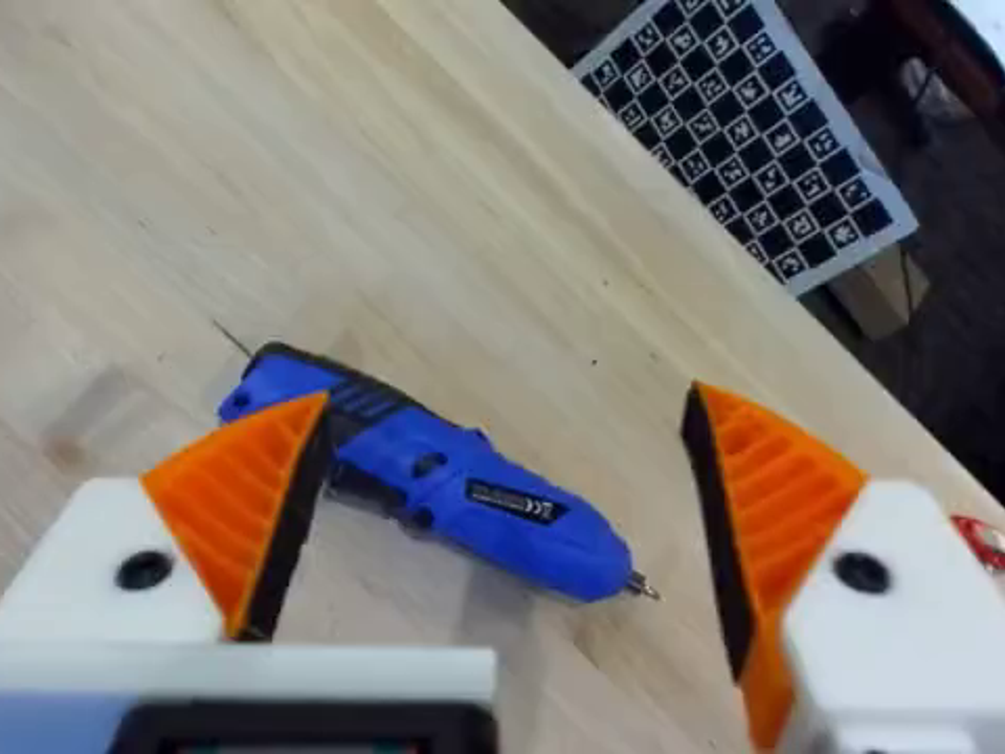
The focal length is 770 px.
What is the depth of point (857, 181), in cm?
132.1
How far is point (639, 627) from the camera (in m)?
0.40
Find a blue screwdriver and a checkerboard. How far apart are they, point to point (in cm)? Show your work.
Blue screwdriver: pixel (434, 478), depth ≈ 33.9 cm
Checkerboard: pixel (746, 126), depth ≈ 141.3 cm
Gap across the image ≈ 70.8 cm
Depth gap = 141.3 − 33.9 = 107.4 cm
Distance = √(gap across the image² + depth gap²) = √(70.8² + 107.4²) = 128.6 cm
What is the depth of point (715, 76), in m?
1.42
